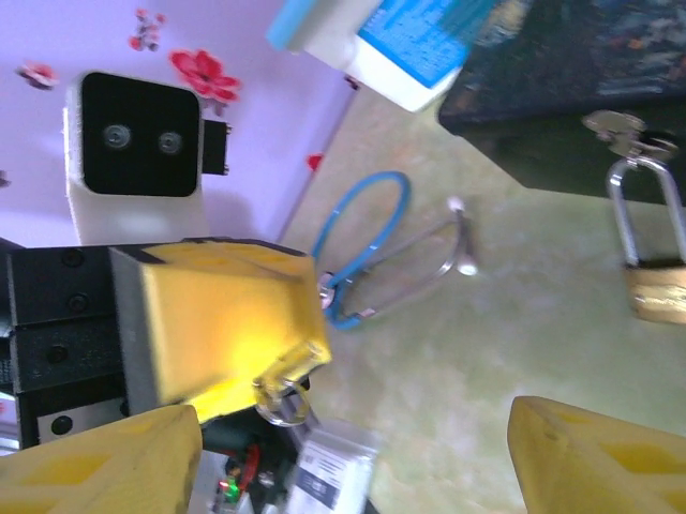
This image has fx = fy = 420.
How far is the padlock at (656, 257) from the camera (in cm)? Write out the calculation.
Actual size ~ 7.1 cm
Endpoints: (637, 156), (669, 321)
Size in pixels = sqrt((669 - 637)**2 + (321 - 156)**2) = 168 px
Distance from the camera = focal length * actual size / size in pixels = 420 * 7.1 / 168 = 17.8 cm
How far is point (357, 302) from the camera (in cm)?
41.3
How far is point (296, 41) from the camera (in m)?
0.395
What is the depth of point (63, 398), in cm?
13.4
